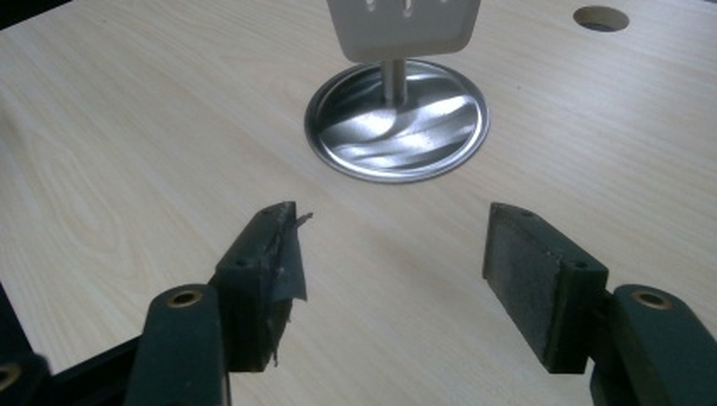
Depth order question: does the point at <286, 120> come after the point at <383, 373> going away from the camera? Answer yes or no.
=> yes
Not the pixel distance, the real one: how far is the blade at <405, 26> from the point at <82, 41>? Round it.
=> 46 centimetres
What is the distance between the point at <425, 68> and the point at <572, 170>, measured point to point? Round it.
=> 15 centimetres
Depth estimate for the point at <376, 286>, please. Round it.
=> 22 centimetres
